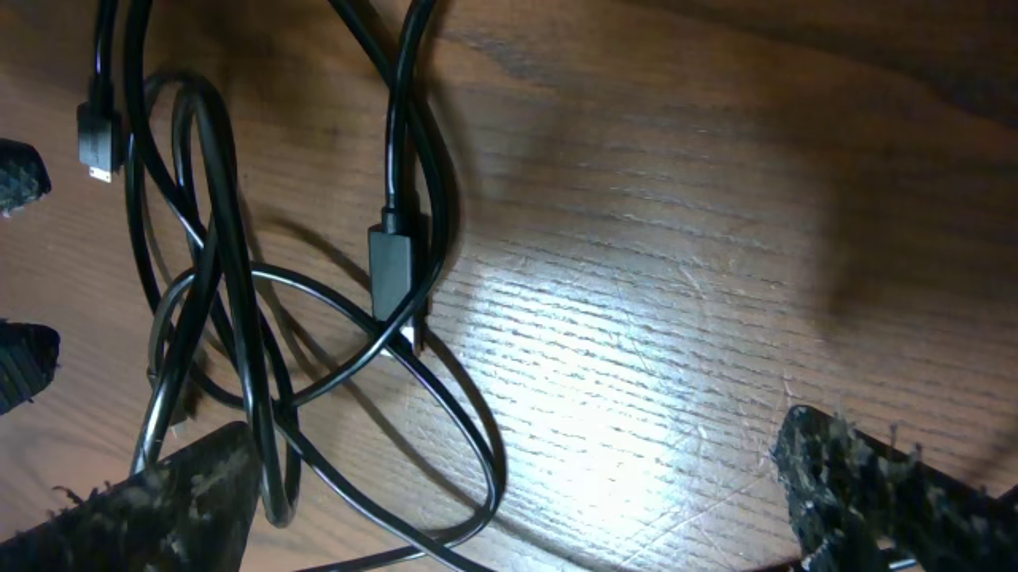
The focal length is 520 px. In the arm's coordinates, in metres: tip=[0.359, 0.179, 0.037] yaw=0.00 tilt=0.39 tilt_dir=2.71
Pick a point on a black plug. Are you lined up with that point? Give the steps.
Black plug: pixel (101, 134)
Where the gripper would land: (565, 373)
Error right in the image: about -0.150 m
Error up in the image: about 0.060 m
Image right, in the arm's axes = (cos(yaw), sin(yaw)) = (cos(0.00), sin(0.00)) = (1.000, 0.000)
Image up, in the arm's axes = (-sin(yaw), cos(yaw)) = (0.000, 1.000)
Move = error right * image right + error up * image up = -0.150 * (1.000, 0.000) + 0.060 * (0.000, 1.000) = (-0.150, 0.060) m
New position = tip + move = (0.359, 0.179) + (-0.150, 0.060) = (0.209, 0.239) m
Length of the move = sqrt((-0.150)^2 + 0.060^2) = 0.162 m
Lined up (within 0.02 m)? 0.162 >= 0.02, so no
